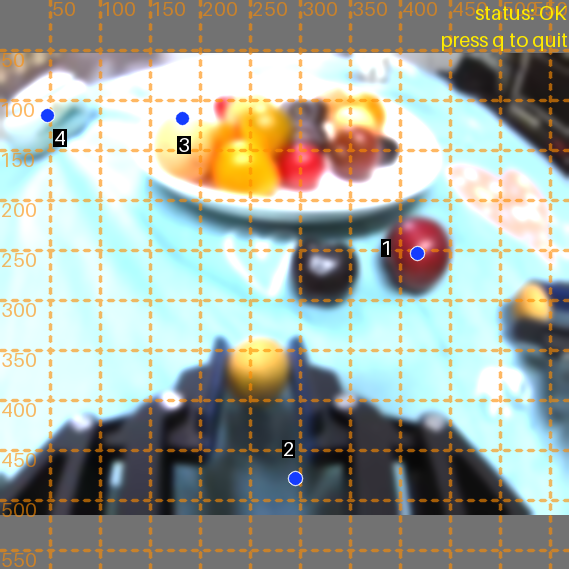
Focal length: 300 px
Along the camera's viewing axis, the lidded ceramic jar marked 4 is 0.22m out.
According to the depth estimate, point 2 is 0.10m from the camera.
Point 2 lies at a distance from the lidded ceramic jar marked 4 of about 0.41m.
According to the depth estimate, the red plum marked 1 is 0.14m from the camera.
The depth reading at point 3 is 0.15m.
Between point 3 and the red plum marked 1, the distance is 0.16m.
